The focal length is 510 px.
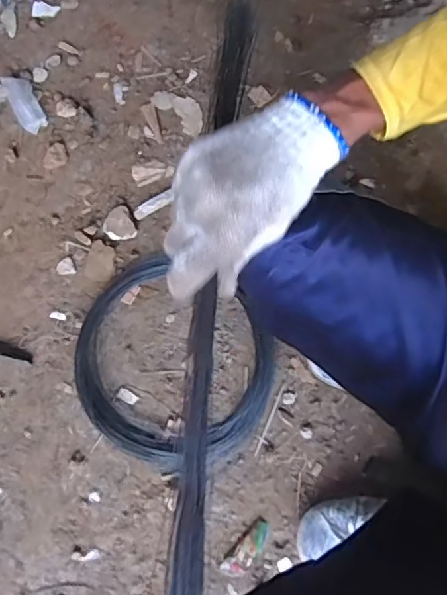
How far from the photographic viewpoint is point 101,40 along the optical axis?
107.9cm

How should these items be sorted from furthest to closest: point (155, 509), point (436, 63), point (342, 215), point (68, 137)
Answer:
point (68, 137), point (155, 509), point (342, 215), point (436, 63)

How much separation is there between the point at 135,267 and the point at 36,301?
17.5cm

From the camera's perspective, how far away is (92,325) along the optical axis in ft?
2.936

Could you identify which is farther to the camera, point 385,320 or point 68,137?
point 68,137

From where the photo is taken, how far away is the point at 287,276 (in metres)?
0.469

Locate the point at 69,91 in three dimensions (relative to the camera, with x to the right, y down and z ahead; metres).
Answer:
(-0.325, -0.442, 1.041)

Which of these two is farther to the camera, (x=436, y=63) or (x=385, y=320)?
(x=385, y=320)

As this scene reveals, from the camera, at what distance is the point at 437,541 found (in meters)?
0.468

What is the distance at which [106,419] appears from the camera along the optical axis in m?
0.856

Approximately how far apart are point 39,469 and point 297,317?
20.84 inches

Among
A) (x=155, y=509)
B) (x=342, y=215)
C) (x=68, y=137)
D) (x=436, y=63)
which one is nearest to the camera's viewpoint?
(x=436, y=63)

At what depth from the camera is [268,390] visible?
2.808 ft

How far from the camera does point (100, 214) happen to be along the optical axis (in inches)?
37.83

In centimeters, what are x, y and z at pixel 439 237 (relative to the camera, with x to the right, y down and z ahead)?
(22.3, -6.5, 51.3)

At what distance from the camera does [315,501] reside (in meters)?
0.816

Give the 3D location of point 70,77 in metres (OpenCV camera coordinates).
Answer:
(-0.329, -0.479, 1.051)

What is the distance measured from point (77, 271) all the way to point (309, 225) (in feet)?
1.906

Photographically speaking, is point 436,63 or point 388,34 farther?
point 388,34

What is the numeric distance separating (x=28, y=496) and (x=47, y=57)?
2.733ft

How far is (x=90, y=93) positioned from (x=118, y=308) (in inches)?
18.60

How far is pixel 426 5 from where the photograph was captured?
3.043 feet

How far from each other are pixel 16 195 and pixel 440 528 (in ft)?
2.824
